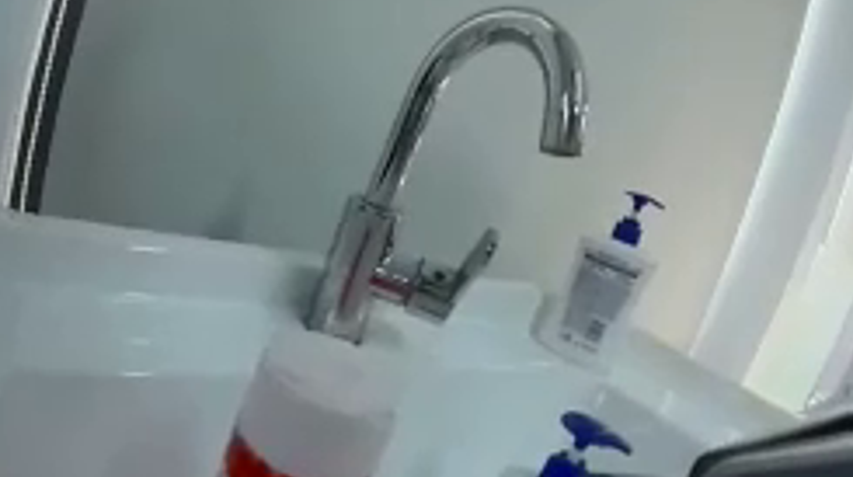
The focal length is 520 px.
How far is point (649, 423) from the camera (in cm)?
49.2
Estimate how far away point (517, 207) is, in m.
0.766
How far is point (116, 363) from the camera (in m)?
0.275
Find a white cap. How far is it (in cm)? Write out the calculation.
Pixel: (318, 405)
Edges: (248, 391), (390, 426)
Apparent size = √((390 − 248)² + (426 − 391)²) = 146 px
Physical size ≈ 5.2 cm
Distance = focal length × physical size ÷ apparent size = 520 × 5.2 ÷ 146 = 18.5 cm
